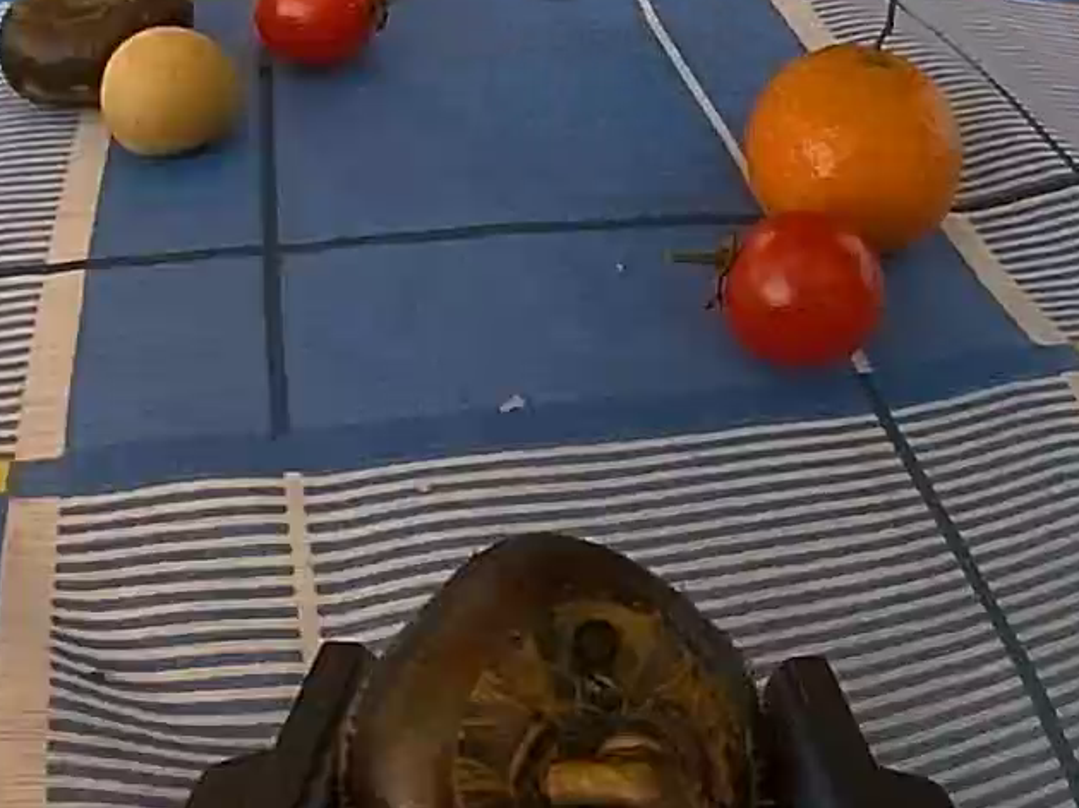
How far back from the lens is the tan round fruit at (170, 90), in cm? Approximately 18.1cm.
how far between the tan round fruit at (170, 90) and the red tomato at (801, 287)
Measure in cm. Approximately 11.9cm.
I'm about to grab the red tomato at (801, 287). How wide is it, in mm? About 27mm.
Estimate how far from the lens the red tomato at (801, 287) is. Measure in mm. Estimated at 160mm.
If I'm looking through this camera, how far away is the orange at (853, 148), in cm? That's 17.8cm.
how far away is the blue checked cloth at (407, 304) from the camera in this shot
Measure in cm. Somewhere near 17.3cm.
